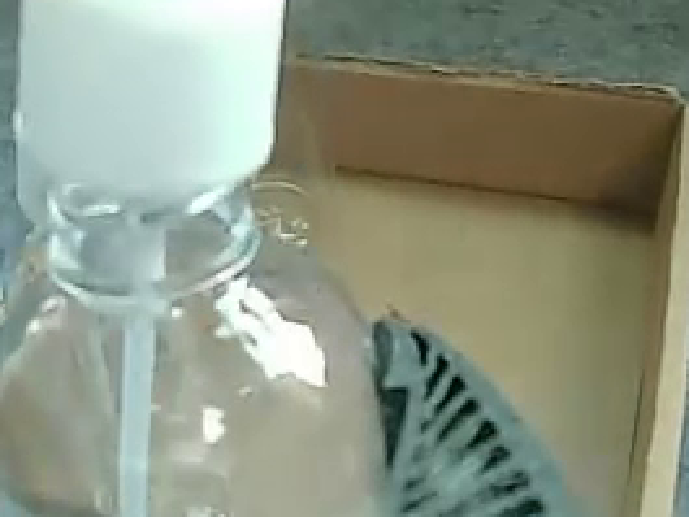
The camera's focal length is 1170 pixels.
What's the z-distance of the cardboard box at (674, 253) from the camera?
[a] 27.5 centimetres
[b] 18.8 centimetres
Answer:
a
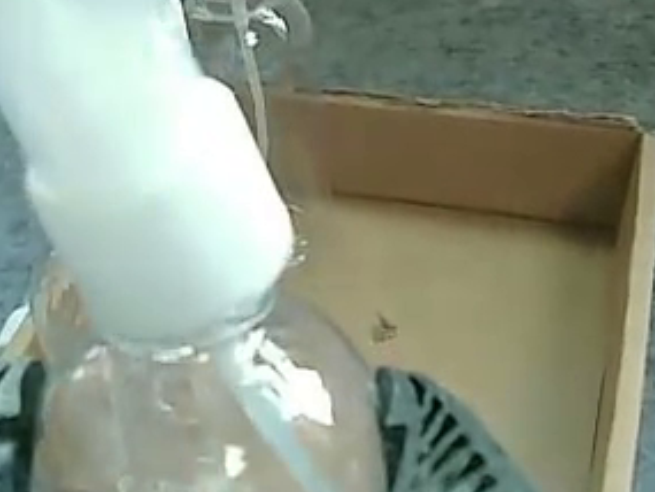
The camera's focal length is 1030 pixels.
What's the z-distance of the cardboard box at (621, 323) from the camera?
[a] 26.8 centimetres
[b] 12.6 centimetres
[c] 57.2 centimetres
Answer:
a
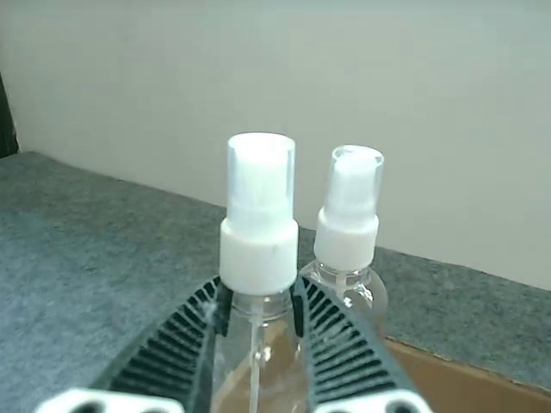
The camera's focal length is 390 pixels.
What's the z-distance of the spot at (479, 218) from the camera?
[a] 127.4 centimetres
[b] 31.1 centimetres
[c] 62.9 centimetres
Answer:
b
